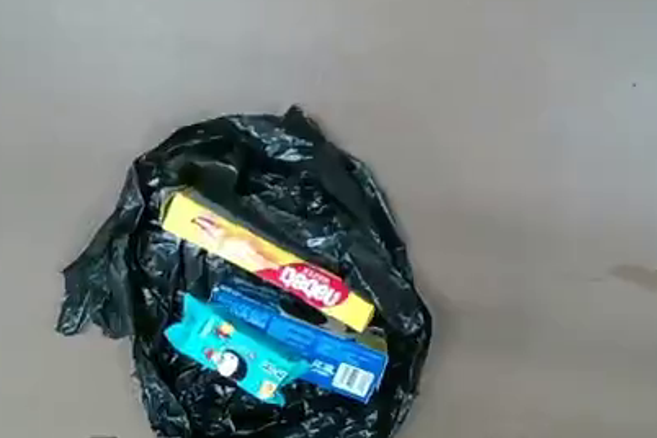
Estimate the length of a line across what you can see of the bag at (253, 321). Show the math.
Physical span ~ 32.4 cm
Endpoints: (148, 418), (385, 202)
Apparent span = sqrt((385 - 148)**2 + (418 - 202)**2) = 321 px
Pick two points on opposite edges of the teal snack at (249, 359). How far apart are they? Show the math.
Physical span ~ 11.3 cm
Endpoints: (180, 320), (290, 382)
Apparent span = sqrt((290 - 180)**2 + (382 - 320)**2) = 126 px
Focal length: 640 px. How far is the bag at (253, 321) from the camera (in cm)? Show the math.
Depth = focal length * physical span / apparent span = 640 * 32.4 / 321 = 64.6 cm
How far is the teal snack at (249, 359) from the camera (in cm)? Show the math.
Depth = focal length * physical span / apparent span = 640 * 11.3 / 126 = 57.4 cm
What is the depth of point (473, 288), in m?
0.65
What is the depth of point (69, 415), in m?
0.68
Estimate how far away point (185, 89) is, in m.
0.61
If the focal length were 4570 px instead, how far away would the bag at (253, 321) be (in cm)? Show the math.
Depth = focal length * physical span / apparent span = 4570 * 32.4 / 321 = 461.3 cm
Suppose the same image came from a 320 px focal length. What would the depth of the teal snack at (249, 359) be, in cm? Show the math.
Depth = focal length * physical span / apparent span = 320 * 11.3 / 126 = 28.7 cm
